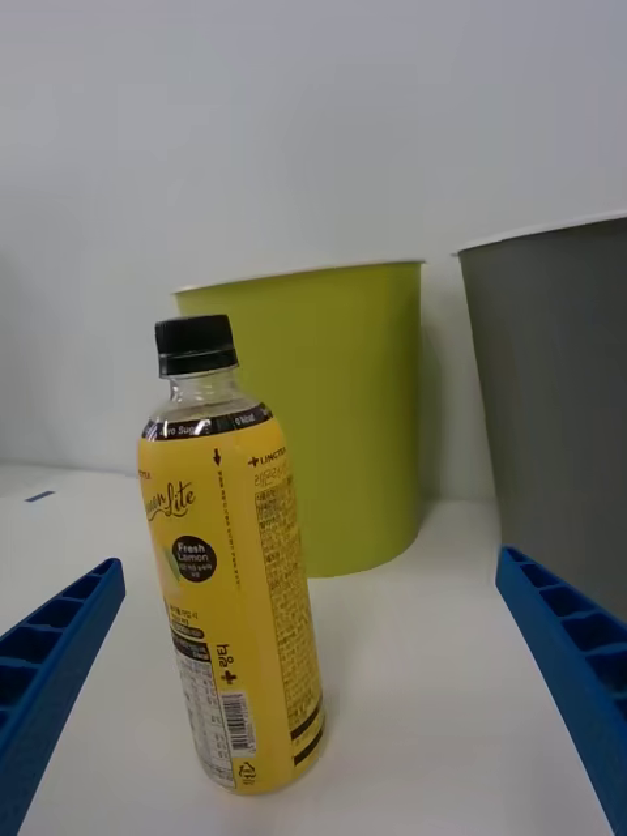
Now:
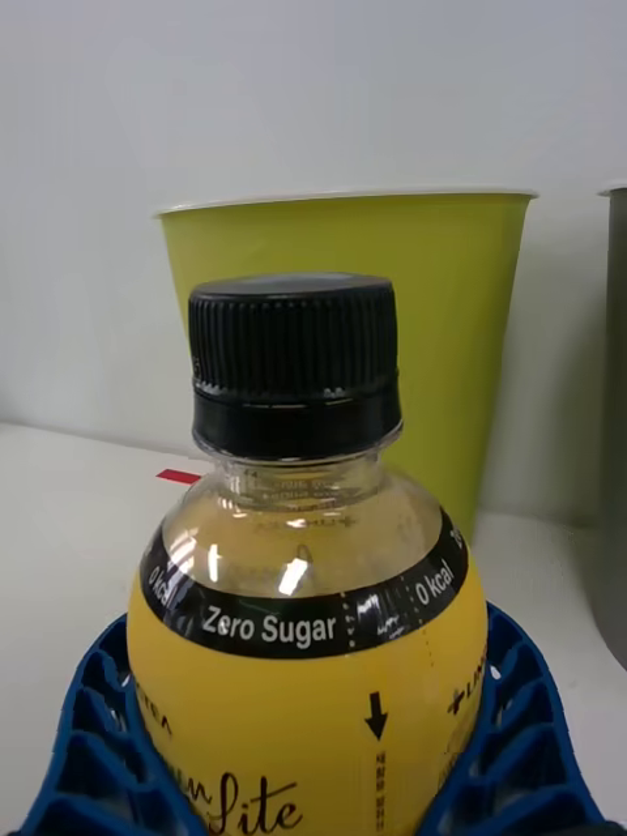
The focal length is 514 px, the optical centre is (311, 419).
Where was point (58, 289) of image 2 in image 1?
[104, 355]
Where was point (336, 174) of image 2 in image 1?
[302, 255]
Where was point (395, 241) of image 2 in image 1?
[313, 298]
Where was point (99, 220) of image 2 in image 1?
[135, 300]
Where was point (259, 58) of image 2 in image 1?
[243, 182]
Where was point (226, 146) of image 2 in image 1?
[224, 242]
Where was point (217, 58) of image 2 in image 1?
[214, 184]
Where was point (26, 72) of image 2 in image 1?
[83, 202]
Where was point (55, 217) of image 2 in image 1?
[102, 301]
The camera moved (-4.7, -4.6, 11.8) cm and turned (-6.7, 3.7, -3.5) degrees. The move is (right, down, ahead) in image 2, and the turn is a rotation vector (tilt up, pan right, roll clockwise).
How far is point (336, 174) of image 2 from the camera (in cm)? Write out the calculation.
Match in image 1: (302, 255)
Lens distortion: small
Without the rotation = (302, 255) rotated by (6.7, -3.7, 3.5) degrees = (280, 184)
Shift in x = 280 - 336 = -56 px
Pixels from centre = 280 - 311 = -31 px
Depth = (focal length × move right - pixels from centre × move ahead) / shift = (514 × (-4.7) - (-31) × 11.8) / (-56) = (-2415.8 - (-365.8)) / (-56) = -2050 / (-56) = 36.6 cm
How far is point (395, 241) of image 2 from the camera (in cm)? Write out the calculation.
Match in image 1: (313, 298)
Lens distortion: small
Without the rotation = (313, 298) rotated by (6.7, -3.7, 3.5) degrees = (289, 232)
Shift in x = 289 - 395 = -106 px
Pixels from centre = 289 - 311 = -22 px
Depth = (focal length × move right - pixels from centre × move ahead) / shift = (514 × (-4.7) - (-22) × 11.8) / (-106) = (-2415.8 - (-259.6)) / (-106) = -2156.2 / (-106) = 20.3 cm
